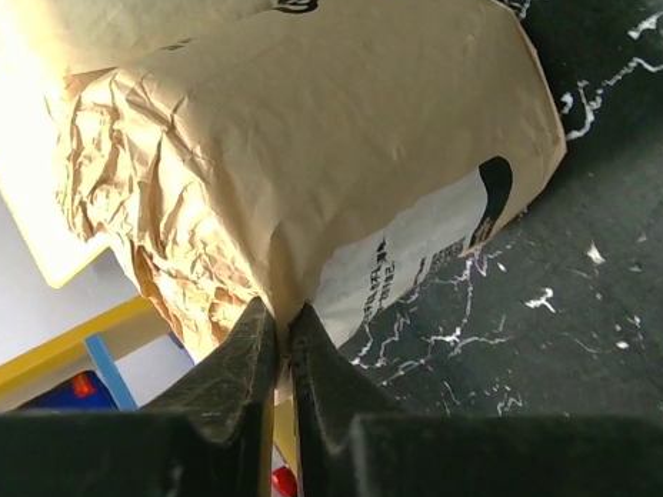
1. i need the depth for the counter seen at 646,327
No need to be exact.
I'd estimate 19cm.
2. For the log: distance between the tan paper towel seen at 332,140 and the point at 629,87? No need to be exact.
Looks like 9cm.
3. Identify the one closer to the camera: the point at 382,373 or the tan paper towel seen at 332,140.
The tan paper towel seen at 332,140 is nearer the lens.
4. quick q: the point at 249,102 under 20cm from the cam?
yes
